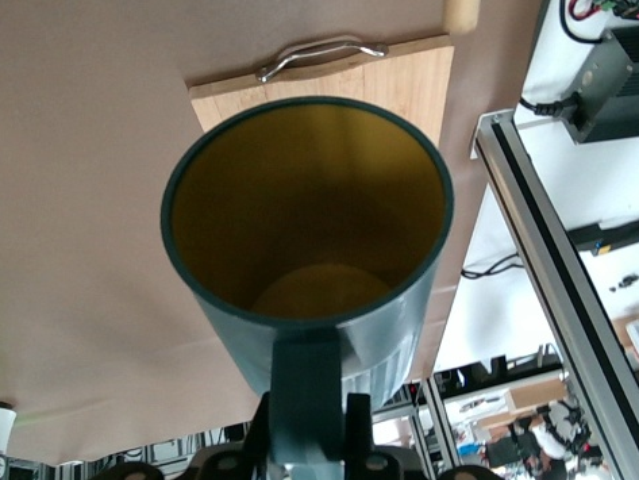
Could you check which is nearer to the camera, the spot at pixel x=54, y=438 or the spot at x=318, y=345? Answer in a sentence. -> The spot at x=318, y=345 is nearer.
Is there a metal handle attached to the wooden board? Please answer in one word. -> Yes
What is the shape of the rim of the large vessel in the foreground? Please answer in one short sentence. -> The rim is round.
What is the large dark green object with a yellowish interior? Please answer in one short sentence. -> It is a mug.
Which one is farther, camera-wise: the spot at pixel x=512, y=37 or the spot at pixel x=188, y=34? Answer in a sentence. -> The spot at pixel x=512, y=37 is further away.
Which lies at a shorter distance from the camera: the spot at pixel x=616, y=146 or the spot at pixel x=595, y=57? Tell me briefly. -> The spot at pixel x=595, y=57, by the look of it.
